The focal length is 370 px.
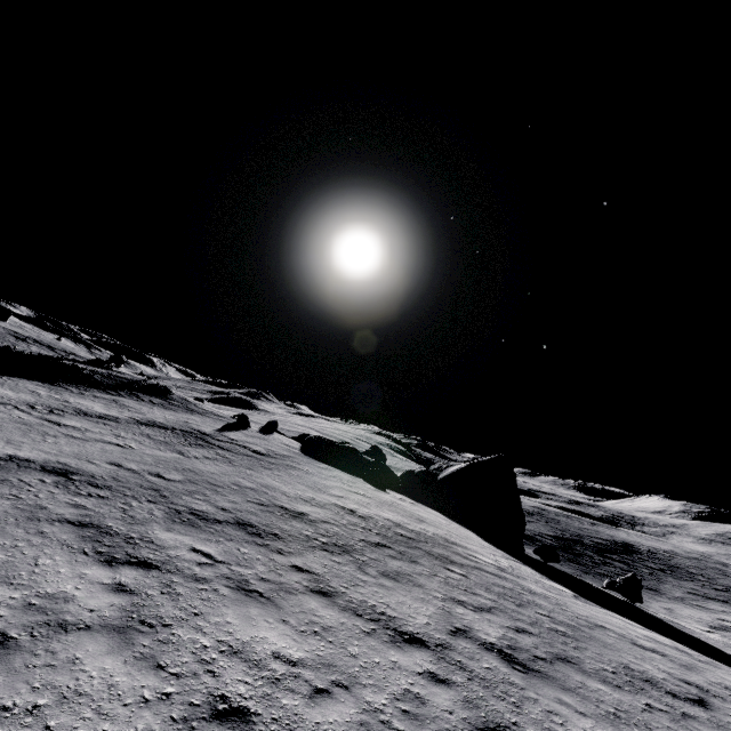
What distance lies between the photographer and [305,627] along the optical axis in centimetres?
691

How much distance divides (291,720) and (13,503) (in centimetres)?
826

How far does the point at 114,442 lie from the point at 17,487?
8509 millimetres

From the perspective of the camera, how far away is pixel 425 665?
6.77 meters

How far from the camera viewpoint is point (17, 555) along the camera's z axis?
21.6 feet

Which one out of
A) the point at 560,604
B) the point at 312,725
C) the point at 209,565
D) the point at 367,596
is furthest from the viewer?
the point at 560,604

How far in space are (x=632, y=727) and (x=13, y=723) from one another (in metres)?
9.37

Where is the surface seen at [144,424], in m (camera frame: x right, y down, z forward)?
(-14.67, 3.91, 24.27)

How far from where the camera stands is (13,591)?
5.65 metres

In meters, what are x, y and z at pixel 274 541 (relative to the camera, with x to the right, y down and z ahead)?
(-2.65, 5.15, 10.67)

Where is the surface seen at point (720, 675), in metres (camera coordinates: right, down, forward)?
(9.91, 8.66, 10.21)

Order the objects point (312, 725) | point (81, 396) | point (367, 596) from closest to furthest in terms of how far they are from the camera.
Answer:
point (312, 725), point (367, 596), point (81, 396)

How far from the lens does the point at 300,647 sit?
6.30m

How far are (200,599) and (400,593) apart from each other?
5070 mm

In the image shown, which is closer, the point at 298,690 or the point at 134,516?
the point at 298,690

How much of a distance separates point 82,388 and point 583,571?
180ft

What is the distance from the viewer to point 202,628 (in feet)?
19.8

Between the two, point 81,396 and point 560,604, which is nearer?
point 560,604

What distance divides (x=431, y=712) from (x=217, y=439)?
23.6m

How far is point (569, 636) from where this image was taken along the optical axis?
9859 millimetres

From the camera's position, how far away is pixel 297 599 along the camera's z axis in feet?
25.8

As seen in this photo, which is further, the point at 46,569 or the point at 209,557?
the point at 209,557

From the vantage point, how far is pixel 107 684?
14.8ft
